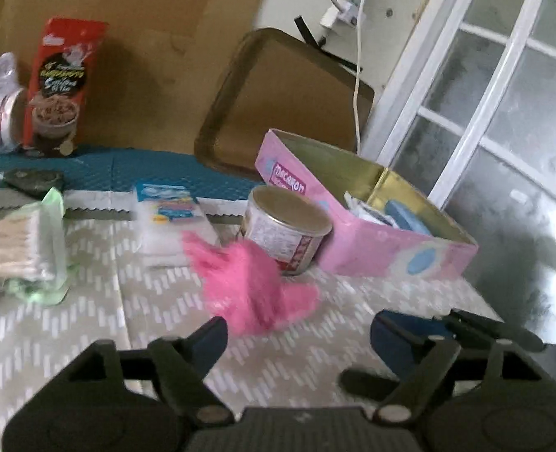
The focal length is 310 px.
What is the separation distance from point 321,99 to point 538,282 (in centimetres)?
56.7

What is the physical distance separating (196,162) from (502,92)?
2.012 feet

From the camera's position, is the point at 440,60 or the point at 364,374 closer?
the point at 364,374

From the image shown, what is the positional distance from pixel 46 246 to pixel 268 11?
50.9 centimetres

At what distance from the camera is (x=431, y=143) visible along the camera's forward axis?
2.130 ft

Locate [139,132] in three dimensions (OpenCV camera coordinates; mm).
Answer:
(-241, -164, 474)

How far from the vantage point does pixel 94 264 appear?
20.6 cm

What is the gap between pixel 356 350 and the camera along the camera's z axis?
234mm

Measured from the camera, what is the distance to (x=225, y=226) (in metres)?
0.325

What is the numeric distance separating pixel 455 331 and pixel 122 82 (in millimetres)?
538

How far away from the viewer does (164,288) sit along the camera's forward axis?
0.714 feet

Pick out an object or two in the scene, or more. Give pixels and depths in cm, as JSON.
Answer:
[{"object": "patterned tablecloth", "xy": [89, 321], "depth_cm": 16.4}, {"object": "can", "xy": [287, 234], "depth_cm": 26.7}, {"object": "pink tin box", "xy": [378, 251], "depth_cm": 32.3}]

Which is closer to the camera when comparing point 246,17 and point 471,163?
point 246,17

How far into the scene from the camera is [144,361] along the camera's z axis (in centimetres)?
8.2

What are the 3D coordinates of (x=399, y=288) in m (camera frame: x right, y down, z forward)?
(0.149, 0.075, 0.349)

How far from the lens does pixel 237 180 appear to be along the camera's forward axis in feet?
1.496

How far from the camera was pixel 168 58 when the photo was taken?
0.427m

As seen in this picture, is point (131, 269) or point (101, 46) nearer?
point (131, 269)
